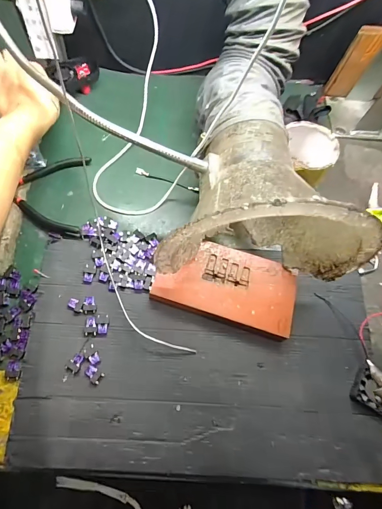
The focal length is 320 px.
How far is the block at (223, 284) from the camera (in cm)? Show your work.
Edge pixels: (156, 273), (293, 317)
True size: about 18.1 cm
Apparent size = sqrt((293 - 156)^2 + (317 - 273)^2) = 144 px
Depth = focal length * true size / apparent size = 320 * 18.1 / 144 = 40.2 cm
